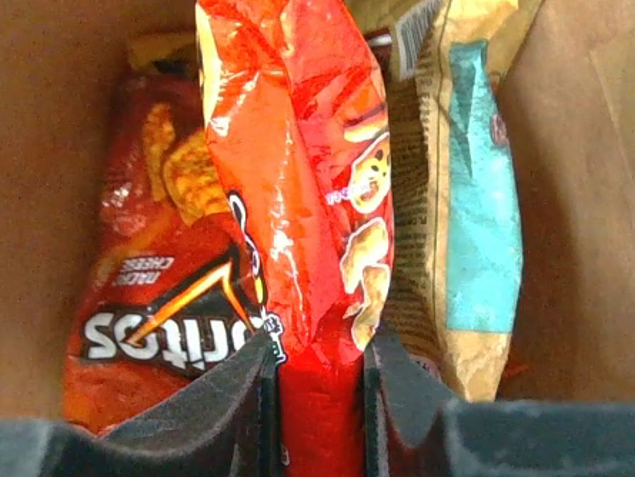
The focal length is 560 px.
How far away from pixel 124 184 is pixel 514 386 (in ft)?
0.729

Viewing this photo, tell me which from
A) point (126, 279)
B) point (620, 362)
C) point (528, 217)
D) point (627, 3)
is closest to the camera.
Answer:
point (627, 3)

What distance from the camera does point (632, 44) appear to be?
168mm

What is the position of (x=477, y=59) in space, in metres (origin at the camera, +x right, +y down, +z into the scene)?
(0.047, -0.053, 0.163)

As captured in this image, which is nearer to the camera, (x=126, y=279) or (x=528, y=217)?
(x=528, y=217)

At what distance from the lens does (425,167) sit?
0.553ft

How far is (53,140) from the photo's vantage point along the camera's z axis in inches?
11.04

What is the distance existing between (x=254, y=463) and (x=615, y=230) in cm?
16.4

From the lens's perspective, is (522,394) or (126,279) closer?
(522,394)

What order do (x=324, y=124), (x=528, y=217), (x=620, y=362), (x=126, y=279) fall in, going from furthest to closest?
(x=126, y=279) > (x=528, y=217) > (x=620, y=362) > (x=324, y=124)

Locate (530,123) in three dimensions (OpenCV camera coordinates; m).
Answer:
(0.087, -0.047, 0.226)

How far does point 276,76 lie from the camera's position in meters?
0.107

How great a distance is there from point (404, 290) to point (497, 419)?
0.466 ft

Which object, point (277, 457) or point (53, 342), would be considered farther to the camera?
point (53, 342)

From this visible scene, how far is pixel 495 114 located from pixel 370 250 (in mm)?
77

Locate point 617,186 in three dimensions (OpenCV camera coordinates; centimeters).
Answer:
(10.7, -1.9, 19.3)

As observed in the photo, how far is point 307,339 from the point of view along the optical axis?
110 mm

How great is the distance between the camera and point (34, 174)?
277 millimetres

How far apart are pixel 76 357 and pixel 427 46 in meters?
0.215

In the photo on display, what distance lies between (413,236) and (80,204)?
209 millimetres

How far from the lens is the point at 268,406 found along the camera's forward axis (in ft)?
0.354

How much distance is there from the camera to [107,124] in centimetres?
31.3

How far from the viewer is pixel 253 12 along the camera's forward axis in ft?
0.348
